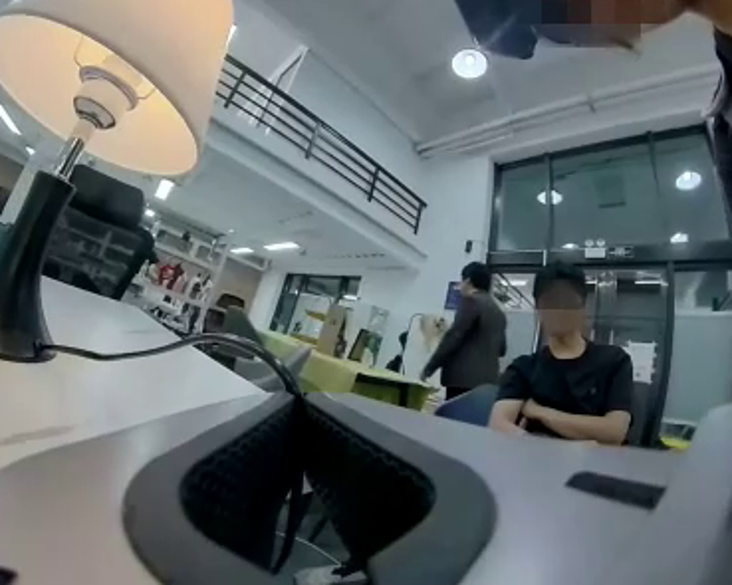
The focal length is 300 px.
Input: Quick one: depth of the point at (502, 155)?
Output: The camera is 4.70 m from the point at (502, 155).
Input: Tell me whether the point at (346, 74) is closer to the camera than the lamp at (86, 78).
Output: No.
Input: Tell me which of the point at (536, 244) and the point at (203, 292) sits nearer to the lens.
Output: Pretty sure it's the point at (203, 292).
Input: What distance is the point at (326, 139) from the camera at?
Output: The camera is 3.80 m from the point at (326, 139).
